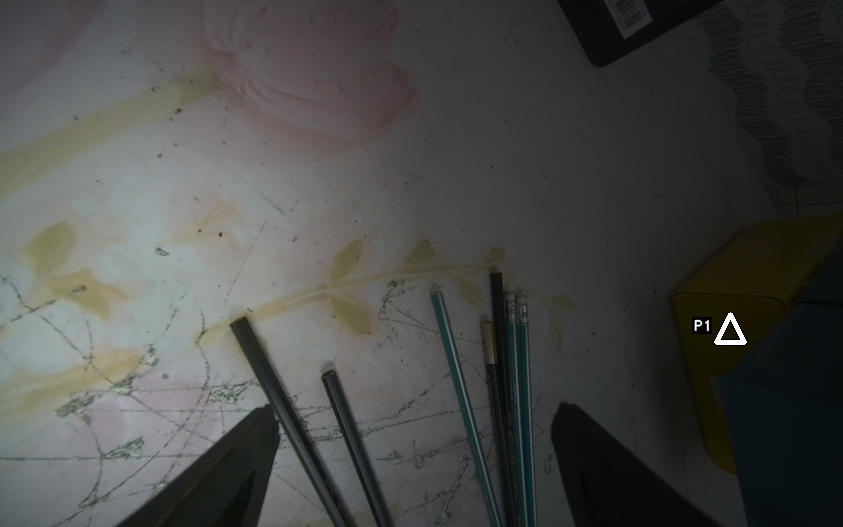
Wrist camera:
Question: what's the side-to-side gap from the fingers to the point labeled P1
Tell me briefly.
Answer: About 27.2 centimeters to the right, I think.

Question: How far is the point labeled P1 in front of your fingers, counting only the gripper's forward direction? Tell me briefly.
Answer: Estimated 13.9 centimeters.

